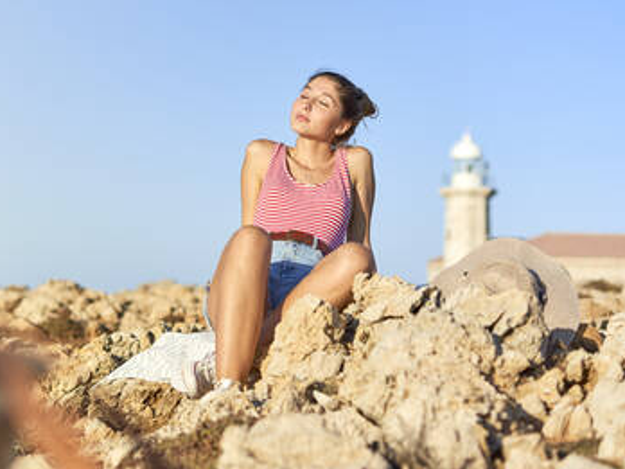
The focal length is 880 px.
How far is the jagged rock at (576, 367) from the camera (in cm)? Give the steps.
Edge pixels: (577, 350), (577, 383)
Physical size ~ 13.3 cm
Size in the image = 383 - 350 = 33 px
Depth = focal length * physical size / size in the image = 880 * 13.3 / 33 = 354.7 cm
